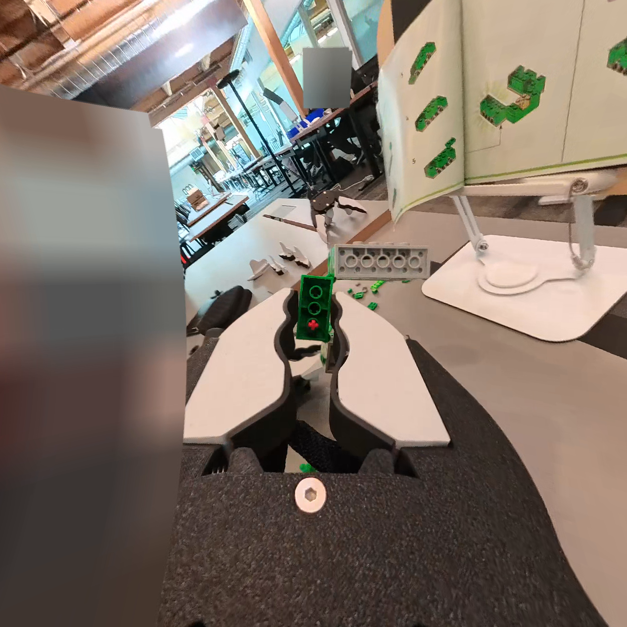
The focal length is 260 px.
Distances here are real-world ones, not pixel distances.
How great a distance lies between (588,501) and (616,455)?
0.05m

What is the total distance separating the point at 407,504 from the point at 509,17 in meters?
0.36

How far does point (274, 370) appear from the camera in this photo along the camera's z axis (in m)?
0.08

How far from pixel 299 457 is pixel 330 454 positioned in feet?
0.20

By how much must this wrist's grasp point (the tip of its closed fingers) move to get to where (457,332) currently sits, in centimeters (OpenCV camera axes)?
(20.6, 3.7, 23.3)

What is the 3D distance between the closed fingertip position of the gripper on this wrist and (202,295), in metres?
1.02

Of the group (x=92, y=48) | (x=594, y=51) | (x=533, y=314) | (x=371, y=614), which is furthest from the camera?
(x=92, y=48)

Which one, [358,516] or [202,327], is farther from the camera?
[202,327]

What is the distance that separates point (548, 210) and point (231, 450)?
1892 mm

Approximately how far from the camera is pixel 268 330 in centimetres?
9.7

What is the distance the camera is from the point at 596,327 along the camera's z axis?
290 millimetres

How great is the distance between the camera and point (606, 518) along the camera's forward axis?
0.20 metres

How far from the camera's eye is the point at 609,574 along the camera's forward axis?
0.18 meters

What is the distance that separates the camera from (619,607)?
0.17 m

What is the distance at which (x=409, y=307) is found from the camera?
461mm

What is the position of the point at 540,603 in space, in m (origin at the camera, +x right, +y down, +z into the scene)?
(0.033, 0.042, 0.038)

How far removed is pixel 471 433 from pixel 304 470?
0.32 metres

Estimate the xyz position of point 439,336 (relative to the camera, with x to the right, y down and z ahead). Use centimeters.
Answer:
(18.5, 3.4, 38.8)

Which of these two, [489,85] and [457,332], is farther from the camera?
[457,332]

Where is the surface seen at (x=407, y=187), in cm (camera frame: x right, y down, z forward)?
(11.4, -15.3, 31.9)

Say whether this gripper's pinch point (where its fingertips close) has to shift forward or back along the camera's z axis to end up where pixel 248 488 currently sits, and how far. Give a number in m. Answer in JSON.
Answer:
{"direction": "back", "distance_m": 0.093}

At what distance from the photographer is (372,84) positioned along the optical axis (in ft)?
8.88

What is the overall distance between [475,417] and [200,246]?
3.82 m

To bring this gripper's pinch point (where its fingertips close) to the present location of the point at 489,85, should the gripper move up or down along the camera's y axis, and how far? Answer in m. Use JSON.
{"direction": "up", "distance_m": 0.209}

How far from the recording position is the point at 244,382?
76mm

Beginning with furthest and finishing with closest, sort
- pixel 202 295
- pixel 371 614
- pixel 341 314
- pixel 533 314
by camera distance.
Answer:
1. pixel 202 295
2. pixel 533 314
3. pixel 341 314
4. pixel 371 614

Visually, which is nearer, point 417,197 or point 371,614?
point 371,614
